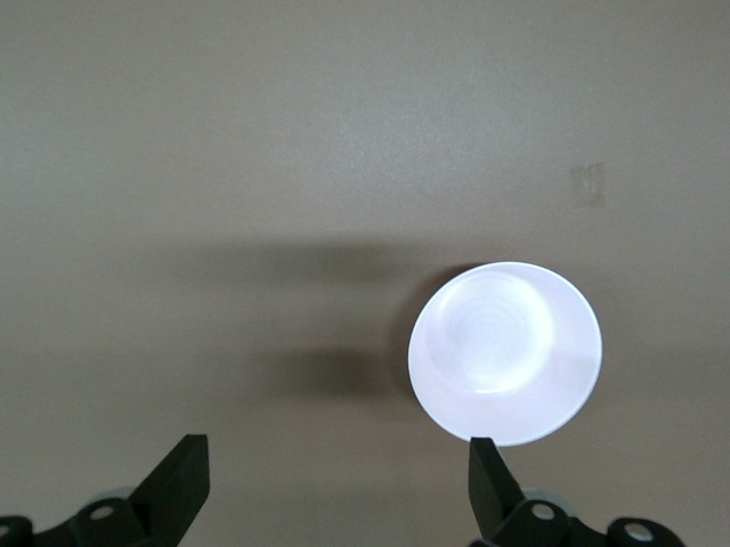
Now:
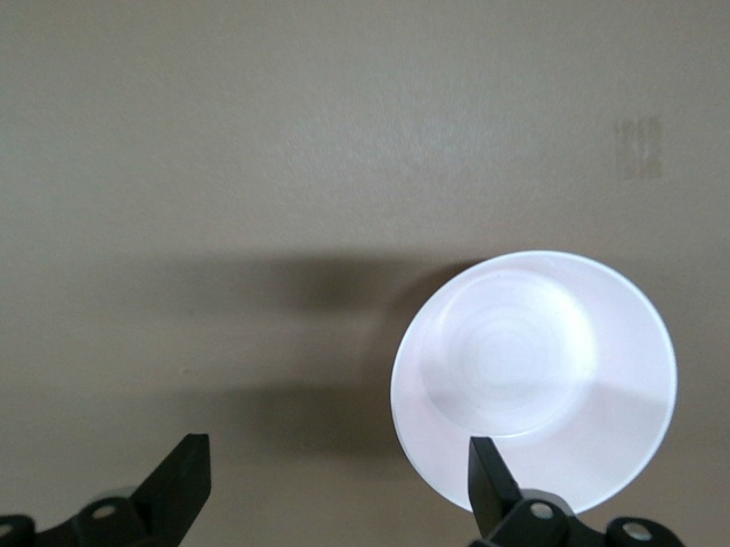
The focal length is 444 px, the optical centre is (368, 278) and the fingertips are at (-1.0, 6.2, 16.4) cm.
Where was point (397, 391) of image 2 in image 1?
[412, 357]
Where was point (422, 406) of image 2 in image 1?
[428, 368]
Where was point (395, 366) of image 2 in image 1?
[411, 339]
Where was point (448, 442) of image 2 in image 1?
[446, 394]
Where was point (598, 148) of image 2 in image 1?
[559, 184]
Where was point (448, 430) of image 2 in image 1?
[446, 385]
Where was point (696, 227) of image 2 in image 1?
[627, 243]
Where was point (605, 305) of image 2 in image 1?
[558, 299]
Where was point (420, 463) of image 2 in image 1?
[428, 407]
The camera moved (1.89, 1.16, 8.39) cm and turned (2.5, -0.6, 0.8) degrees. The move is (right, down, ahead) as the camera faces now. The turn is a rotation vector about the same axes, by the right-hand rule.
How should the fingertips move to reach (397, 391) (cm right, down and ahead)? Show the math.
Match in image 1: (412, 357)
Lens distortion: small
Without the rotation = (412, 357) rotated by (-2.5, 0.6, -0.8) degrees = (418, 377)
Disparity in x = 418 − 397 = 21 px
Pixels from centre = 418 − 368 = 50 px
Depth = (focal length × move right − pixels from centre × move ahead) ÷ disparity = (444 × 1.89 − 50 × 8.39) ÷ 21 = (839.16 − 419.5) ÷ 21 = 419.66 ÷ 21 = 20.0 cm
Right of the camera = (x − centre x) × depth ÷ focal length = (397 − 368) × 20.0 ÷ 444 = 1.3 cm
Down from the camera = (y − centre y) × depth ÷ focal length = (391 − 278) × 20.0 ÷ 444 = 5.1 cm
From the fingertips = (right, down, depth) − fingertips = (1.3, 5.1, 20.0) − (-1.0, 6.2, 16.4) = (2.3, -1.1, 3.6) cm
Would closing now pinch that exact spot? no
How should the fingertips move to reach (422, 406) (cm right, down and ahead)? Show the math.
Match in image 1: (428, 368)
Lens distortion: small
Without the rotation = (428, 368) rotated by (-2.5, 0.6, -0.8) degrees = (435, 388)
Disparity in y = 388 − 406 = -18 px
Pixels from centre = 388 − 278 = 110 px
Depth = (focal length × move down − pixels from centre × move ahead) ÷ disparity = (444 × 1.16 − 110 × 8.39) ÷ (-18) = (515.04 − 922.9) ÷ (-18) = -407.86 ÷ (-18) = 22.7 cm
Right of the camera = (x − centre x) × depth ÷ focal length = (422 − 368) × 22.7 ÷ 444 = 2.8 cm
Down from the camera = (y − centre y) × depth ÷ focal length = (406 − 278) × 22.7 ÷ 444 = 6.5 cm
From the fingertips = (right, down, depth) − fingertips = (2.8, 6.5, 22.7) − (-1.0, 6.2, 16.4) = (3.8, 0.3, 6.3) cm
Would closing now pinch that exact spot? no
